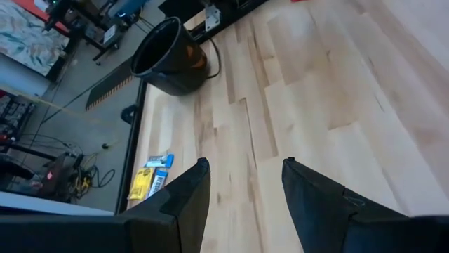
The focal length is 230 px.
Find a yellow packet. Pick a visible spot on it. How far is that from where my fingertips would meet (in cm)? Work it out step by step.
Where the fingertips would meet: pixel (247, 168), depth ≈ 11.0 cm
Yellow packet: pixel (142, 178), depth ≈ 55.6 cm
Forward = object depth − fingertip depth = 55.6 − 11.0 = 44.6 cm
Right of the fingertips ≈ -21.6 cm
Down from the fingertips ≈ 10.4 cm
Total distance = √(forward² + right² + down²) = √(44.6² + (-21.6)² + 10.4²) = 50.6 cm
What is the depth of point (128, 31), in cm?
391.3
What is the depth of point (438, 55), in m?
0.313
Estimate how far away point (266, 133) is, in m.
0.418
